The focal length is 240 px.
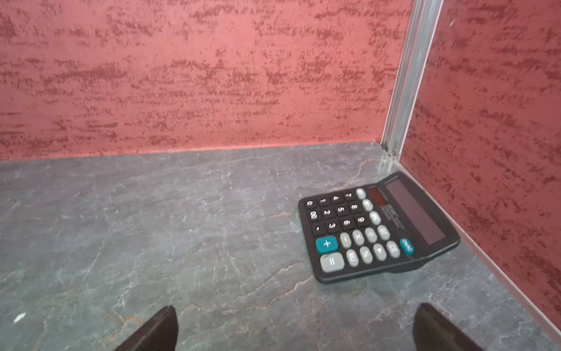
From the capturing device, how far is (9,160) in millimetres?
432

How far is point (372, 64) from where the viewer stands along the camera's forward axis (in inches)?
17.37

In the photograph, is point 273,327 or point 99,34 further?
point 99,34

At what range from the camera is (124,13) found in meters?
0.366

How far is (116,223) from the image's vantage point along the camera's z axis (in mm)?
306

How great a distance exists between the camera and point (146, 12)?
0.369m

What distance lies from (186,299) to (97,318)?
0.239 feet

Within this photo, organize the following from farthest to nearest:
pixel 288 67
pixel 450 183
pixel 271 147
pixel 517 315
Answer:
pixel 271 147, pixel 288 67, pixel 450 183, pixel 517 315

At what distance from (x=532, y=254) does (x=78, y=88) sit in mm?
670

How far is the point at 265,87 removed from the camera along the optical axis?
441 mm

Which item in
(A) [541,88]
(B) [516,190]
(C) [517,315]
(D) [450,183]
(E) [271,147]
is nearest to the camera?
(C) [517,315]

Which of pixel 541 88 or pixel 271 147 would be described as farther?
pixel 271 147

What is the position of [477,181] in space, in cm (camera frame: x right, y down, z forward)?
(27.8, 0.9, 32.4)

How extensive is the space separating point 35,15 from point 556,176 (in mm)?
672

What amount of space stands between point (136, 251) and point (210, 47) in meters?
0.304

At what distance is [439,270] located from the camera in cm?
24.0

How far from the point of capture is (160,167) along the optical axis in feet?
1.340

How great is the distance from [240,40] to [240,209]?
258 millimetres

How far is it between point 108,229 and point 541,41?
52.2 cm

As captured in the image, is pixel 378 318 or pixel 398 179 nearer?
pixel 378 318

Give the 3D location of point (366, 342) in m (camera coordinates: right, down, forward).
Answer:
(0.071, 0.128, 0.190)

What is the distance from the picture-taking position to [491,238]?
306mm

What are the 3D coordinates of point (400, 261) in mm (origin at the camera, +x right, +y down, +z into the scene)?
(116, 78, 224)
